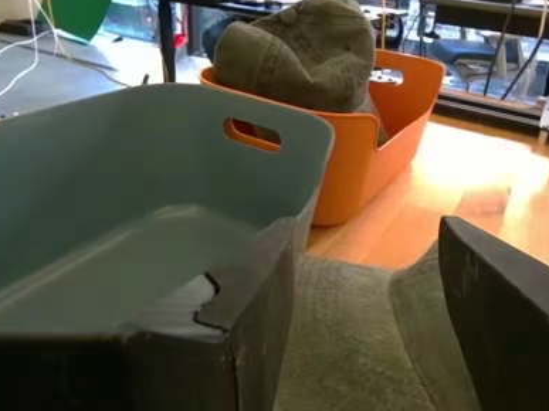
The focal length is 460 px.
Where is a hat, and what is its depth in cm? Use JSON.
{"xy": [294, 57], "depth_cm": 43.7}
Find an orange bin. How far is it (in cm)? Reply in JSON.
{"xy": [368, 165], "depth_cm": 41.9}
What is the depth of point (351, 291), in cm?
24.2
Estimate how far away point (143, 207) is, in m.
0.41
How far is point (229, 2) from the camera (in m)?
2.38
